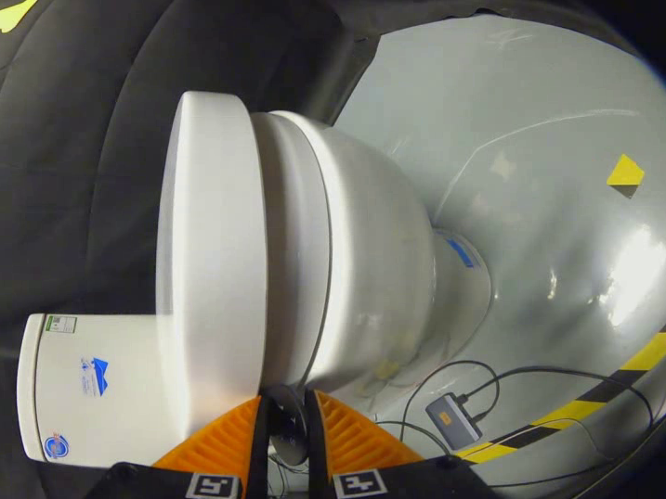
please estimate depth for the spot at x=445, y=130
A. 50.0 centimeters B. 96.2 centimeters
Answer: A.
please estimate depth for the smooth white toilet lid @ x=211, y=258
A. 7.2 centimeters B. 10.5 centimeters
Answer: B.
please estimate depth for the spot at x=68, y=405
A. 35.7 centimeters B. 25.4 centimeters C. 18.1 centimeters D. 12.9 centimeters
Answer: B.
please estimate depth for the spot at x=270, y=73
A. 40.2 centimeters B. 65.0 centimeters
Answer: B.
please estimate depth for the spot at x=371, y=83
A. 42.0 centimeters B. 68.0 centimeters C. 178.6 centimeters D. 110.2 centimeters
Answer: B.
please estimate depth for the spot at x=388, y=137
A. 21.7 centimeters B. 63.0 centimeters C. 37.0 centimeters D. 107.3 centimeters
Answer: B.
